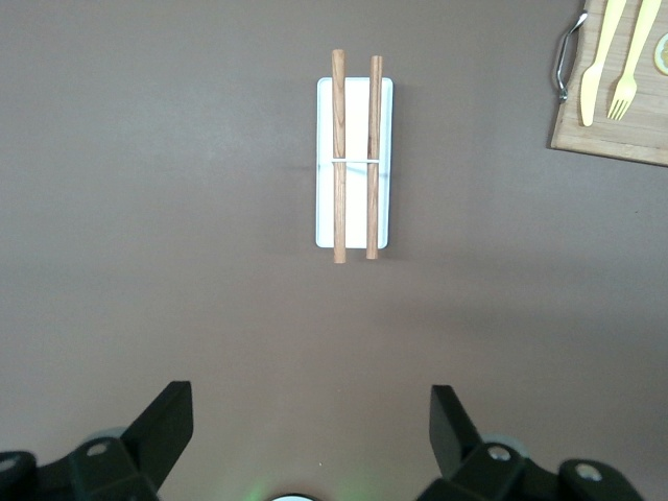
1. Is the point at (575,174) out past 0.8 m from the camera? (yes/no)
No
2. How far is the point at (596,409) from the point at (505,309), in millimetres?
Around 224 mm
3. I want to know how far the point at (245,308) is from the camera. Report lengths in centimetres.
Around 63.2 cm
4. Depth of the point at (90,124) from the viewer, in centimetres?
Around 59.3 cm
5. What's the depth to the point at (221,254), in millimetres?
Around 619 mm
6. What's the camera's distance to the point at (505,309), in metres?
Around 0.614 m
